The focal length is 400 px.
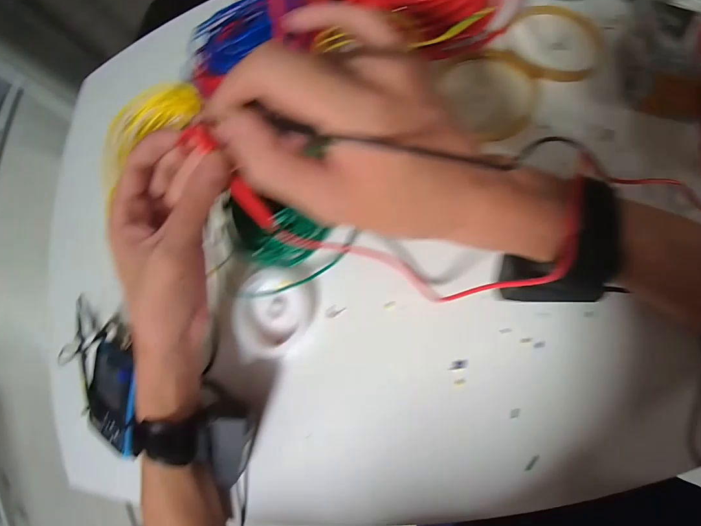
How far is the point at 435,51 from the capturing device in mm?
302

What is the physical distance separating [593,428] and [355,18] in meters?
0.294

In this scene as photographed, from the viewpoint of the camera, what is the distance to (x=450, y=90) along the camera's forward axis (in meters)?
0.290

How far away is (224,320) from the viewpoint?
0.322 m

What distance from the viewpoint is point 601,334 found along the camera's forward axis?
9.19 inches

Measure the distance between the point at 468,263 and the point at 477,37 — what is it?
0.674ft

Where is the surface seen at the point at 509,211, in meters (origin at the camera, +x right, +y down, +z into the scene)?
(0.074, -0.025, 0.177)

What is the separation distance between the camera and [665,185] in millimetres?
227

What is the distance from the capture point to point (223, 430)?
0.845 ft

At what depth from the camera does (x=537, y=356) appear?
0.245 meters

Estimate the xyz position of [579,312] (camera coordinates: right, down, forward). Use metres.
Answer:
(0.156, 0.033, 0.239)

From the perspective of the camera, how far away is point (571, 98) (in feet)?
0.881

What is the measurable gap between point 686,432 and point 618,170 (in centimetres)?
21.3

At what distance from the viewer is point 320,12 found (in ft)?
0.601

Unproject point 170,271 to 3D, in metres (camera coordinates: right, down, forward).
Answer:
(-0.109, 0.003, 0.221)

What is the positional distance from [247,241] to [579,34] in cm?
33.7
